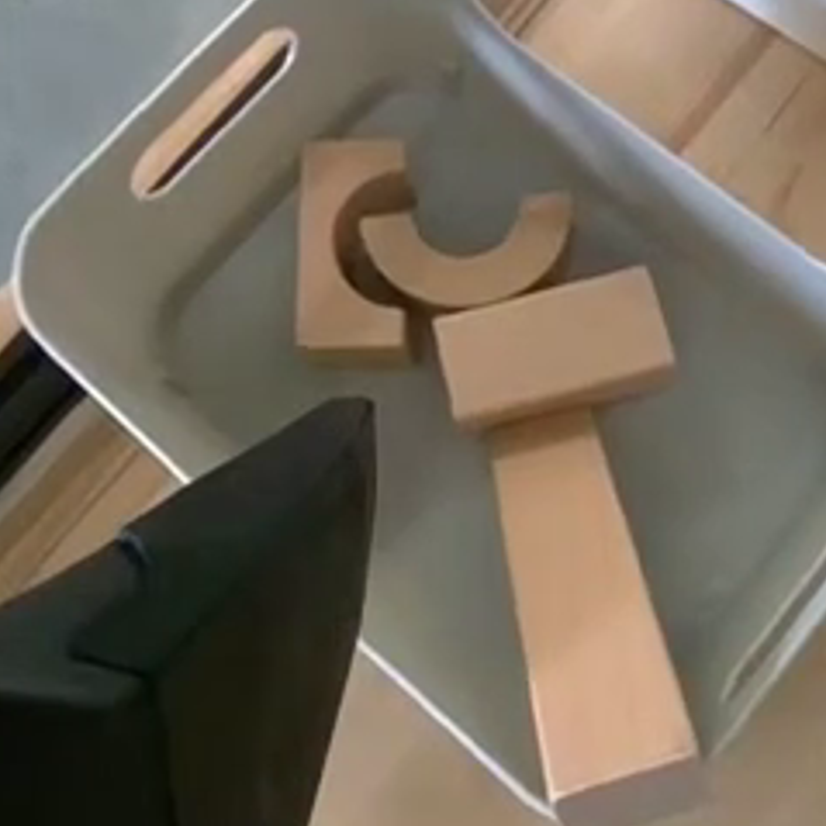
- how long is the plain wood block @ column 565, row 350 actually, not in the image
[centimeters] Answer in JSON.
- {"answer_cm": 6.1}
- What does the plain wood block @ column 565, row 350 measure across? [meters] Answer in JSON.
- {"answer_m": 0.032}
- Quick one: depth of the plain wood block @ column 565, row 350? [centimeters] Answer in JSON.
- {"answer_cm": 30.4}
